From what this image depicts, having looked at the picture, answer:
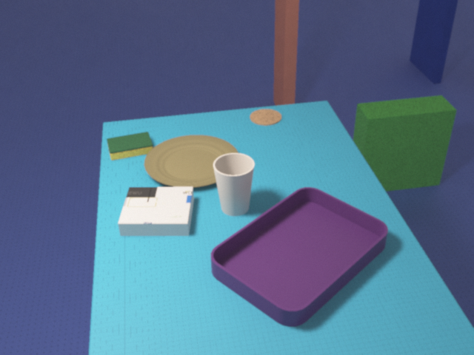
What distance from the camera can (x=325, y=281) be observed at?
101.9 centimetres

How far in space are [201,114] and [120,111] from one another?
5.961ft

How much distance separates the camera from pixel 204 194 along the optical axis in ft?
4.091

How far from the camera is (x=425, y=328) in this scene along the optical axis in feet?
3.053

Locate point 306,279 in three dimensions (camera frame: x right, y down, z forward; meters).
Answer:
(0.128, 0.187, 1.025)

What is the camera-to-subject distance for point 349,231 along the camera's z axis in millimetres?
1132

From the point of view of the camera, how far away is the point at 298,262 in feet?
3.478

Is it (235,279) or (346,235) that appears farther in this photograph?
(346,235)

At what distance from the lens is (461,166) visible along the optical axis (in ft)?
8.941

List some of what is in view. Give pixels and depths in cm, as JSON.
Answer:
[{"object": "box", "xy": [157, 211], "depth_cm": 114.6}, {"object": "plate", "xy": [187, 160], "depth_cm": 135.6}]

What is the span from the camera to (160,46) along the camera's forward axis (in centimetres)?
405.9

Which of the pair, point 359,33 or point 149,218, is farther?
point 359,33

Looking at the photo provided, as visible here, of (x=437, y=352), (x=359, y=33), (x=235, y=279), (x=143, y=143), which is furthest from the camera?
(x=359, y=33)

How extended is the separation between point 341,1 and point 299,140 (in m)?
3.714

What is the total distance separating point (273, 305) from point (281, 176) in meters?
0.428

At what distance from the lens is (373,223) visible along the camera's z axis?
1113 mm

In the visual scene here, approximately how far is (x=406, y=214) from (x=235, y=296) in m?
1.611

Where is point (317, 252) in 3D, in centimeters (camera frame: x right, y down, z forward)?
(15.6, 14.6, 108.2)
